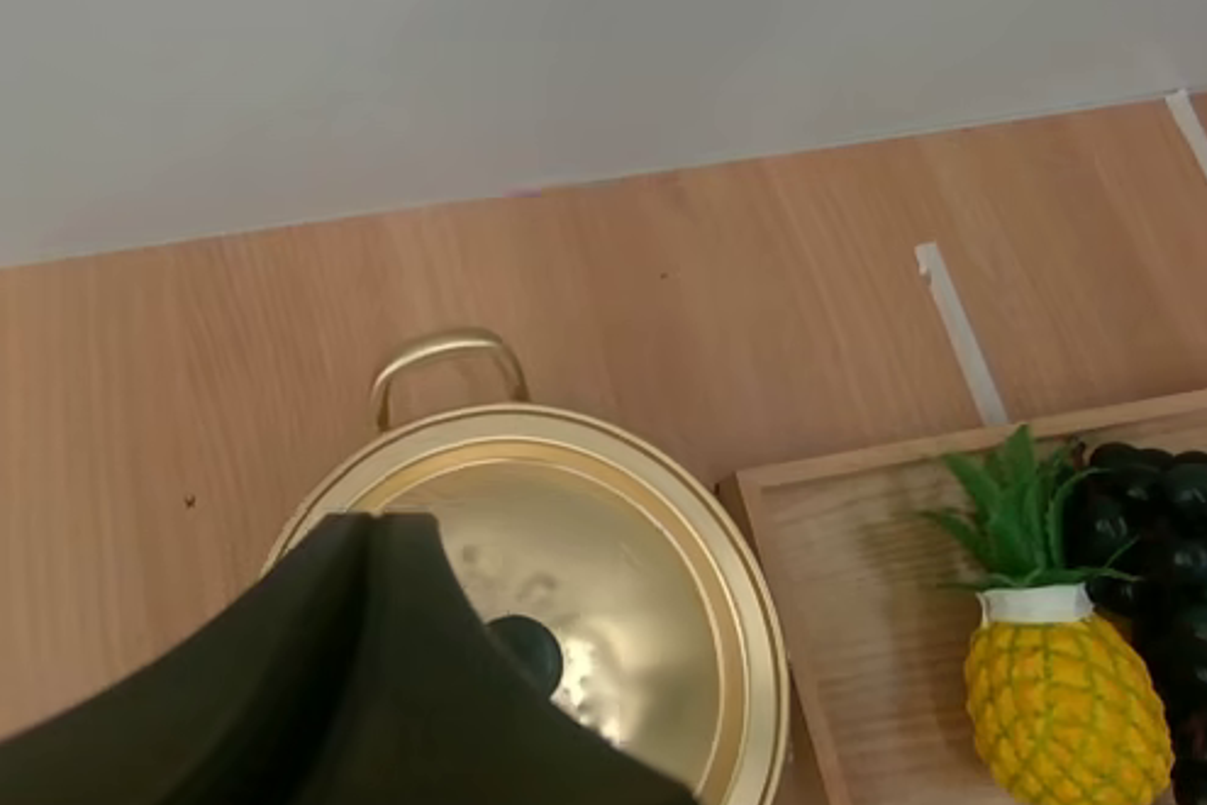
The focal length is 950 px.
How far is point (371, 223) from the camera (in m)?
0.433
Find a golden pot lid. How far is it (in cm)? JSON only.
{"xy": [579, 533], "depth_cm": 31.6}
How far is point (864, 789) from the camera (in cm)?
34.8
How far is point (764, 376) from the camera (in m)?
0.416
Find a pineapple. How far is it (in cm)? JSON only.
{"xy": [1061, 698], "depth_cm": 31.1}
